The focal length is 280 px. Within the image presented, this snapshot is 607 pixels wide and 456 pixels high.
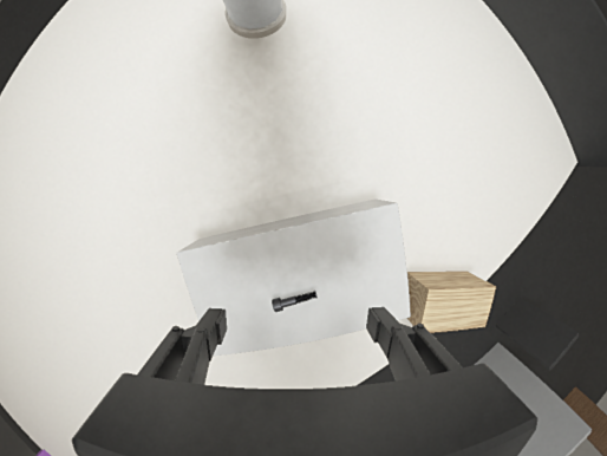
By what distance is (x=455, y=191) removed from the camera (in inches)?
14.96

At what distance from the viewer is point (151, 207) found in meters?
0.364

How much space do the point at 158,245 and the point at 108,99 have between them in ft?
0.844

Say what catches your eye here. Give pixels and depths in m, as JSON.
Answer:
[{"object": "bolt", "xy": [292, 300], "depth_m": 0.291}, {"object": "box", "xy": [297, 265], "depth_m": 0.298}, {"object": "block", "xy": [449, 300], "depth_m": 0.322}]

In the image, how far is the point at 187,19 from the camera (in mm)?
320

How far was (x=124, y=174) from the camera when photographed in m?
0.354

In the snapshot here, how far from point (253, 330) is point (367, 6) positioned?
0.496 metres

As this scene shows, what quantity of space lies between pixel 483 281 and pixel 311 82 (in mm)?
378

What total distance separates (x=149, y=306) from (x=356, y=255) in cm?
33.3

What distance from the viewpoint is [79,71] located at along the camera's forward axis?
1.043 ft

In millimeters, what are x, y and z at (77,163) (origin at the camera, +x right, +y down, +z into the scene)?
(-375, -112, 345)

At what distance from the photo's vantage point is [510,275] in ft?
3.944

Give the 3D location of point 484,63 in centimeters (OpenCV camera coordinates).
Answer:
(32.1, -28.1, 34.9)

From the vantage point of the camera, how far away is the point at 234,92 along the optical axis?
34.5cm

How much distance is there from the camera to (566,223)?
118.2 cm

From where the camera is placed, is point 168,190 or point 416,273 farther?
point 416,273
